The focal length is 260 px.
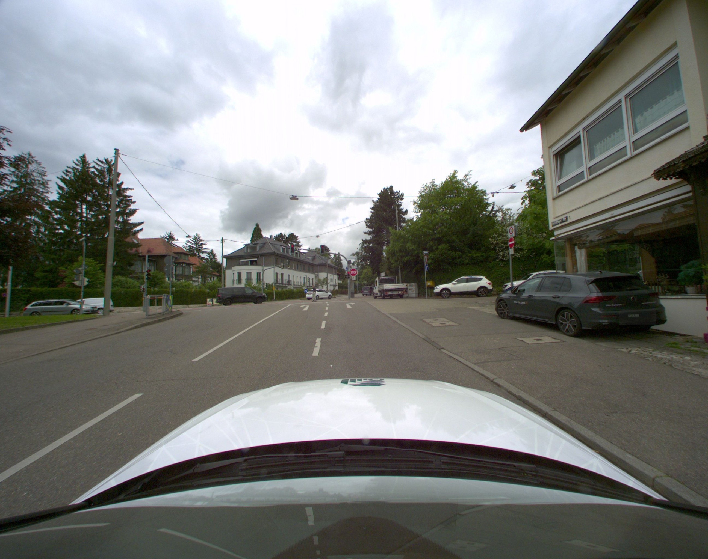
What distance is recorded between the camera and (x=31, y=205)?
11.0 metres

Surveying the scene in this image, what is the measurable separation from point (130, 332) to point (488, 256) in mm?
22717

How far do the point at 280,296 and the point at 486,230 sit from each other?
37.2 metres

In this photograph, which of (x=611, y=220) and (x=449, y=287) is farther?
(x=449, y=287)

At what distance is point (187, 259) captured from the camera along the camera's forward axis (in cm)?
6288

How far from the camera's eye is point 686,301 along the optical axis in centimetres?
569

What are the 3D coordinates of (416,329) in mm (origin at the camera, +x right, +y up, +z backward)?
(1715, -1512, -7873)

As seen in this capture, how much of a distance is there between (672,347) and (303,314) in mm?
11248

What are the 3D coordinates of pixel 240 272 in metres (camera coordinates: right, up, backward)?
(-23.76, 1.06, -53.12)

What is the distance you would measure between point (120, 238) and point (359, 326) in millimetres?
56783

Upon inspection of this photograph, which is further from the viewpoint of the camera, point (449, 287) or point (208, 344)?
point (449, 287)

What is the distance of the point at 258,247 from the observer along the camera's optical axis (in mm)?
57603

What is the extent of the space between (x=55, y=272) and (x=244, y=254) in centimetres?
2701

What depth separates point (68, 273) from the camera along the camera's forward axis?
3318 centimetres

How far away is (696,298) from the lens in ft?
18.2

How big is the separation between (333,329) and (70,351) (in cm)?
674

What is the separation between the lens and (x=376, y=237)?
4022 centimetres

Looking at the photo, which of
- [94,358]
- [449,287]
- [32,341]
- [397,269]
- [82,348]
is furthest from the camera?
[397,269]

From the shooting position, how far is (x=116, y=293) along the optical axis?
1287 inches

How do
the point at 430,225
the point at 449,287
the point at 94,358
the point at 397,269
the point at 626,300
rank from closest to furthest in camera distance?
the point at 626,300, the point at 94,358, the point at 449,287, the point at 430,225, the point at 397,269

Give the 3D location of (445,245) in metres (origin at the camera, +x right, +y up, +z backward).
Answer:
(7.37, 2.75, -22.65)

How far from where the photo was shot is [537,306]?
7120mm

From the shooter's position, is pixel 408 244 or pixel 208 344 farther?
pixel 408 244
